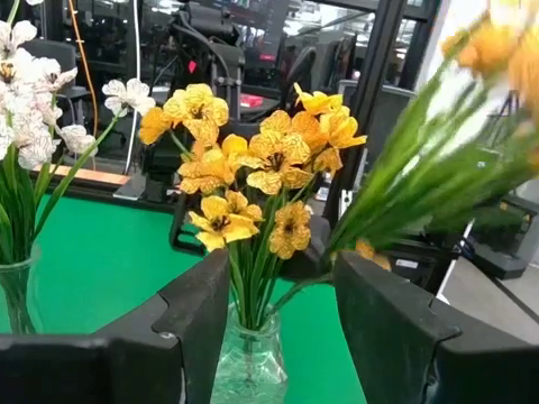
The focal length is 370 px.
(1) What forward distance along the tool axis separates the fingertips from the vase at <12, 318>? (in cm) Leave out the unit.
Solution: 16.6
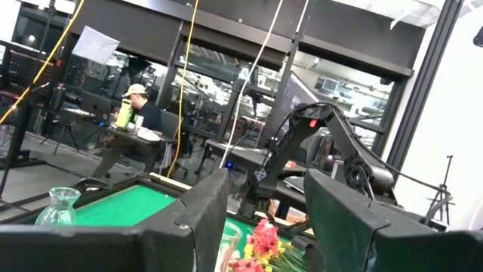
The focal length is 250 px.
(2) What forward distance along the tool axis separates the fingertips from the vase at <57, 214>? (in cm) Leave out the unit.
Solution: 18.4
